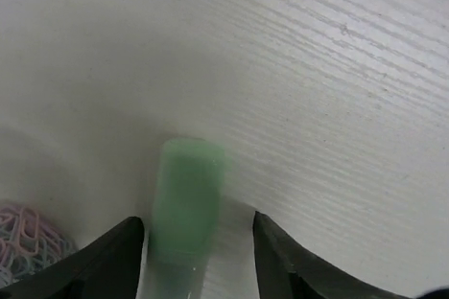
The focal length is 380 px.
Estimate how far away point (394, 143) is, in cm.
14.2
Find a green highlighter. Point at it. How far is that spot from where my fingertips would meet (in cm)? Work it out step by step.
Where the fingertips would meet: pixel (197, 223), depth ~ 14.9 cm
Green highlighter: pixel (193, 164), depth ~ 14.0 cm
Ahead = object depth - fingertip depth = 14.0 - 14.9 = -0.9 cm
Right of the fingertips ~ -0.1 cm
Down from the fingertips ~ -2.3 cm
Distance = sqrt(ahead**2 + right**2 + down**2) = sqrt((-0.9)**2 + (-0.1)**2 + (-2.3)**2) = 2.5 cm
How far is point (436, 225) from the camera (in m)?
0.151
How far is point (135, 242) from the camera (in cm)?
13.0
